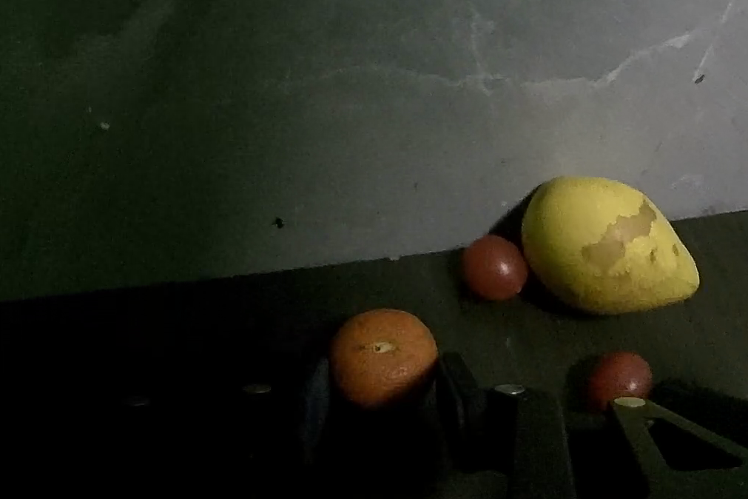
Given the yellow fruit at (x=600, y=246) and the red fruit at (x=493, y=263), the object that is smaller in reality is the red fruit.
The direction the yellow fruit at (x=600, y=246) must move sideways to be horizontally centred in the image is left.
Going from the yellow fruit at (x=600, y=246) to the red fruit at (x=493, y=263) in camera left/right, up/down and forward/back terms: 1.3 in to the left, 0.2 in down and 1.0 in forward.
